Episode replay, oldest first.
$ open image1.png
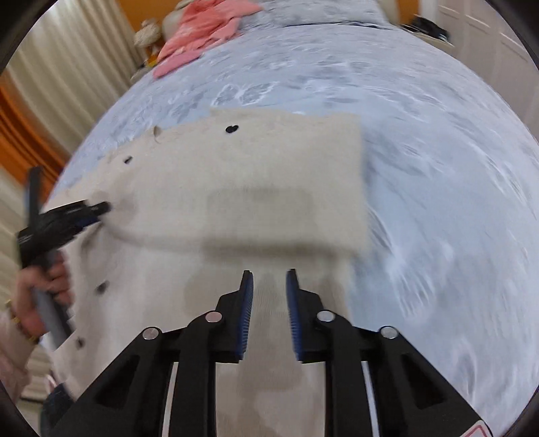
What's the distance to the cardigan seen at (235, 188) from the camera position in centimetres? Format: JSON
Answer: {"estimate_cm": 20.2}
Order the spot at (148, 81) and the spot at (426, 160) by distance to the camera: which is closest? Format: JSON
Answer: {"estimate": "spot at (426, 160)"}
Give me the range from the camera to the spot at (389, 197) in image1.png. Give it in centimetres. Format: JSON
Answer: {"estimate_cm": 17.9}
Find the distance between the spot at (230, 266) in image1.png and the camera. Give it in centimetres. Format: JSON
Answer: {"estimate_cm": 17.5}
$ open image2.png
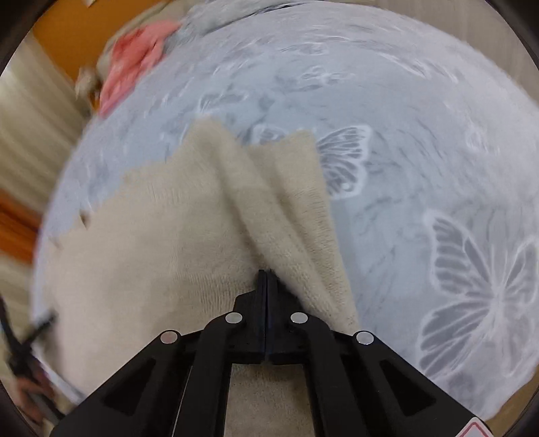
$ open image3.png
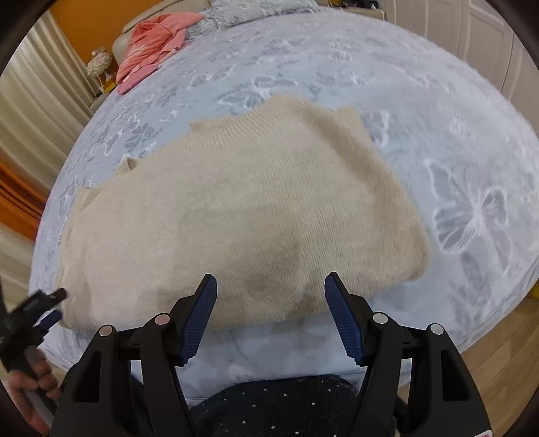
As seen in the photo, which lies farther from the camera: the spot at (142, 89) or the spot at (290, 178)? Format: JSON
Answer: {"estimate": "spot at (142, 89)"}
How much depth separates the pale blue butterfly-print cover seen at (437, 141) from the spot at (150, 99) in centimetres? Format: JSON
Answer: {"estimate_cm": 27.5}
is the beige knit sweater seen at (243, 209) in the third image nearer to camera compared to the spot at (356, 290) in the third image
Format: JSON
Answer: {"estimate": false}
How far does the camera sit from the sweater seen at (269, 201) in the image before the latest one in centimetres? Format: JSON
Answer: {"estimate_cm": 12.6}
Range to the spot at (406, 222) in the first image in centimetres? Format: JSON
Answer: {"estimate_cm": 16.5}
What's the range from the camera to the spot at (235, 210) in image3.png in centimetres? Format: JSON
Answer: {"estimate_cm": 17.0}
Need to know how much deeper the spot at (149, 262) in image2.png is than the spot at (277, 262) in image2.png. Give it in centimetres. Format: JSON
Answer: {"estimate_cm": 2.9}
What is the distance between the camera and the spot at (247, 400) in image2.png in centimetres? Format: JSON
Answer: {"estimate_cm": 8.5}
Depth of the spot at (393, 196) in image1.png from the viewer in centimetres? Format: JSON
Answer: {"estimate_cm": 17.9}
